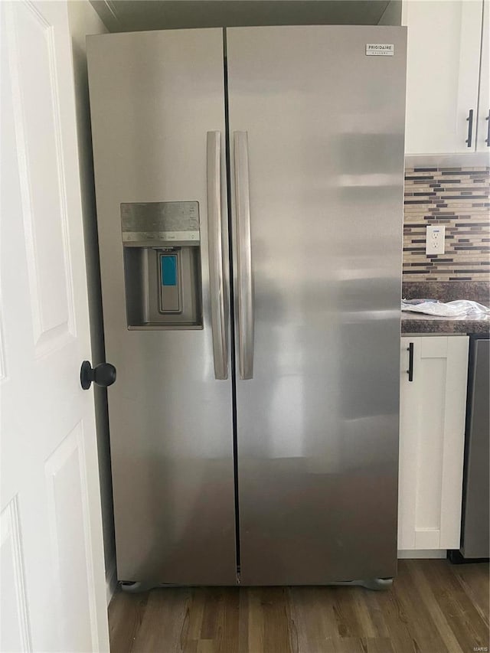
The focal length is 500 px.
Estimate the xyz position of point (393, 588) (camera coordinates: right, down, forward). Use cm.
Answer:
(54, 95, 183)

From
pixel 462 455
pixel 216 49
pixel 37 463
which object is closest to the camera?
pixel 37 463

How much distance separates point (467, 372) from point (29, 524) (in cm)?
153

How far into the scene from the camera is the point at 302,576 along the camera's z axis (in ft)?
5.80

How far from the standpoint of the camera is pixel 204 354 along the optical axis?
1649 mm

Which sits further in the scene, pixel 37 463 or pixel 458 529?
pixel 458 529

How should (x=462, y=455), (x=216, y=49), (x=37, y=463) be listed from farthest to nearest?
(x=462, y=455)
(x=216, y=49)
(x=37, y=463)

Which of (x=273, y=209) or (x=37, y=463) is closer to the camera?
(x=37, y=463)

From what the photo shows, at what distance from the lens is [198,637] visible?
161cm

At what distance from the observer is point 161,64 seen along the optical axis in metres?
1.54

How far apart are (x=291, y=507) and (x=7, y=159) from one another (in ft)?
4.63

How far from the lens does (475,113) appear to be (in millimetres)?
1795

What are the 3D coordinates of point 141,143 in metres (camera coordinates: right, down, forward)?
(-0.32, -0.57, 1.57)

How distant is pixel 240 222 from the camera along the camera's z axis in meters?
1.55

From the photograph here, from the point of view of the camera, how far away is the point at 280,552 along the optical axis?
68.9 inches

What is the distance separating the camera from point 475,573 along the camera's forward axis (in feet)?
6.23

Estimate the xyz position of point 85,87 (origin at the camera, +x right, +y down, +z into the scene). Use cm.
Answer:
(-53, -80, 169)

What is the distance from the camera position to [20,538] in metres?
0.73

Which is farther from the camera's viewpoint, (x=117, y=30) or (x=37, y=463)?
(x=117, y=30)

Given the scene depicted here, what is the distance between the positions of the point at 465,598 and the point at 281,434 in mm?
884

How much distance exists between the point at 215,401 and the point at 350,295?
56cm

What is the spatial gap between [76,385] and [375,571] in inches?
52.3

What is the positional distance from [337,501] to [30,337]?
128cm
